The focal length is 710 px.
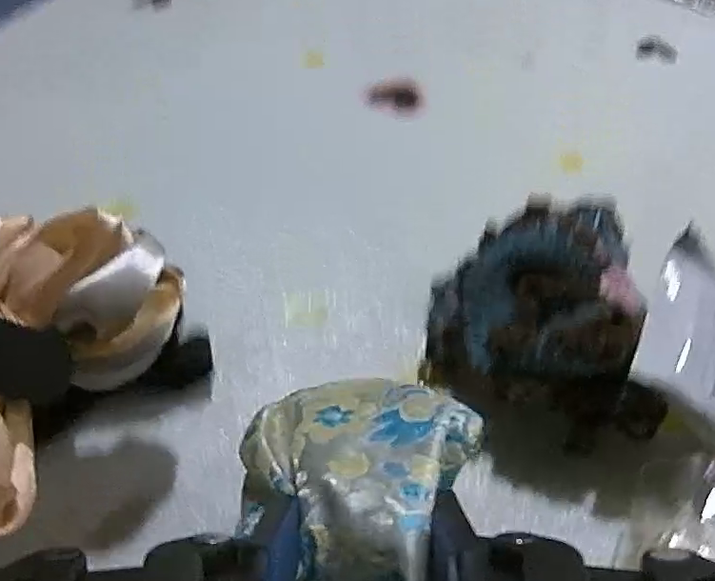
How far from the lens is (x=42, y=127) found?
1.201 ft

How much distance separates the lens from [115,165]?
0.34m

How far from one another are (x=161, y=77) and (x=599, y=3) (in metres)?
0.32

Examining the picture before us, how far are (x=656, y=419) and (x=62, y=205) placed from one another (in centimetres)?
27.8

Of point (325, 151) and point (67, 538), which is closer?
point (67, 538)

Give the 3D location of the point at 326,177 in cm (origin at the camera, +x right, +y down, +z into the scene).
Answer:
(-1.5, -5.4, 33.3)

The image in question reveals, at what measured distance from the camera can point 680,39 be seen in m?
0.45

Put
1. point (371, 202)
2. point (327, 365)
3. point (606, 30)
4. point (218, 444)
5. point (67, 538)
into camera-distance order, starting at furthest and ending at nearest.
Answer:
point (606, 30) → point (371, 202) → point (327, 365) → point (218, 444) → point (67, 538)

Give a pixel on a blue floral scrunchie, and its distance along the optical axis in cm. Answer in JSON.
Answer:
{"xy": [362, 463], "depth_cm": 13.8}

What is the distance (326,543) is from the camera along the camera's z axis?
0.407 ft

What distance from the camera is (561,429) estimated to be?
243 mm

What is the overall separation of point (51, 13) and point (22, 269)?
379mm

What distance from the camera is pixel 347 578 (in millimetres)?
120

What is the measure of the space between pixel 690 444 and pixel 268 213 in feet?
0.66

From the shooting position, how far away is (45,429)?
0.24m

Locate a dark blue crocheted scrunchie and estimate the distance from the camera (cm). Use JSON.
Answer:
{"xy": [546, 302], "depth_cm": 22.9}

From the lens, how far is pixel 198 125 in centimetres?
36.2

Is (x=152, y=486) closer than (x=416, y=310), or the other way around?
(x=152, y=486)

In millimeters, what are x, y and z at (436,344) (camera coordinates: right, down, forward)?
(28, 19, 252)
